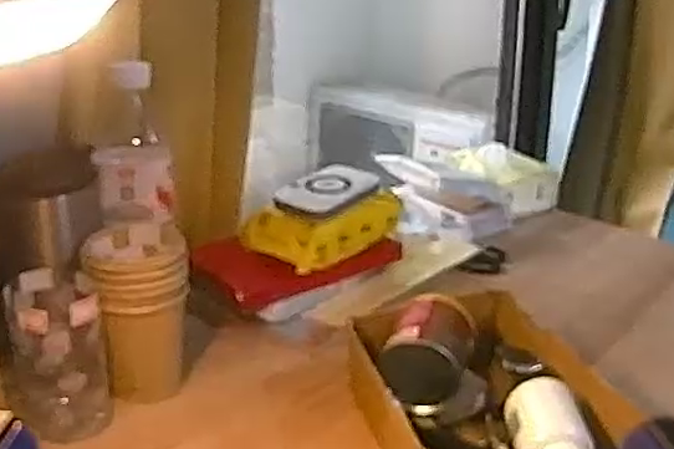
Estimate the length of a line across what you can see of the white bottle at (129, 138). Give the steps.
Physical size: about 12.0 cm
Edges: (117, 63), (142, 219)
Size in pixels = sqrt((142 - 117)^2 + (219 - 63)^2) = 158 px
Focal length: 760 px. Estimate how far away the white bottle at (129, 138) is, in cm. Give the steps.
Depth = focal length * physical size / size in pixels = 760 * 12.0 / 158 = 57.7 cm
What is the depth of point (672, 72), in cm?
123.5
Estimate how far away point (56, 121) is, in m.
0.561
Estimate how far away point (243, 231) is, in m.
0.707
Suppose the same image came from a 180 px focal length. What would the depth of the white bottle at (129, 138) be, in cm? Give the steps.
Depth = focal length * physical size / size in pixels = 180 * 12.0 / 158 = 13.7 cm
